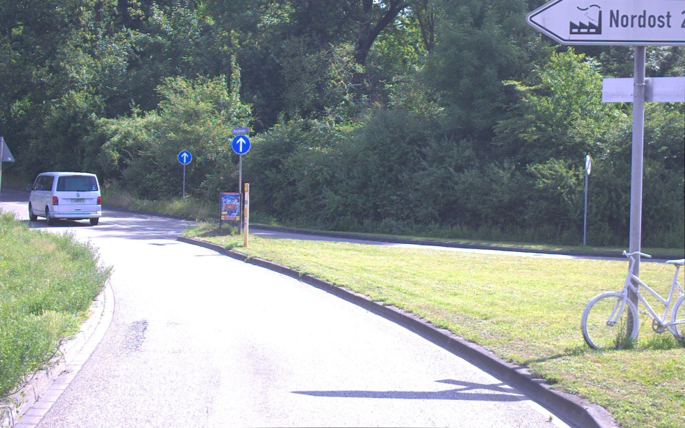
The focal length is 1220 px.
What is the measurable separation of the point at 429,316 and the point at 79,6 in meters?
55.3

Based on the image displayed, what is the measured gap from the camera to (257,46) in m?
66.3

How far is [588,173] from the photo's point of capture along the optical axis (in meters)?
41.0

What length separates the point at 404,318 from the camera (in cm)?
1696

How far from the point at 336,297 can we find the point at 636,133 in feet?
77.5

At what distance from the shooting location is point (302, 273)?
25.7 m

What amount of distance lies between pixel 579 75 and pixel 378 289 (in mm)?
25585

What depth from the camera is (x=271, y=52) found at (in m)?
65.0

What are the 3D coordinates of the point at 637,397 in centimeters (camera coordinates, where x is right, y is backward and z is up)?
(234, -962, -147)

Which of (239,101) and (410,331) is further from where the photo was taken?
(239,101)

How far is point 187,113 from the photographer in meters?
61.6

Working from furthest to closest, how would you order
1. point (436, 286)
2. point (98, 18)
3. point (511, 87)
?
point (98, 18) → point (511, 87) → point (436, 286)

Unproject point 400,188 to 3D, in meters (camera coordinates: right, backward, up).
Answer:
(2.24, -45.91, 0.78)

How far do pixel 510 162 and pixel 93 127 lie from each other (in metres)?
26.5

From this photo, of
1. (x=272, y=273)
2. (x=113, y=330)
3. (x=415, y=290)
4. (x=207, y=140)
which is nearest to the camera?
(x=113, y=330)

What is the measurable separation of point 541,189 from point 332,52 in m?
28.7

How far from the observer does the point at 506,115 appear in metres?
46.0

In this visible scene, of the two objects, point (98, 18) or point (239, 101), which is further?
point (98, 18)

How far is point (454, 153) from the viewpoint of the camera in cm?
4488

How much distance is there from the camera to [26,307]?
13.7 metres

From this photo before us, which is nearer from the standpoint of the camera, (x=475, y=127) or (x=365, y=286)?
(x=365, y=286)

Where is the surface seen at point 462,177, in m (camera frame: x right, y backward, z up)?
(4.42, -44.14, 1.15)

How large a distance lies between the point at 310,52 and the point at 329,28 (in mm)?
5967
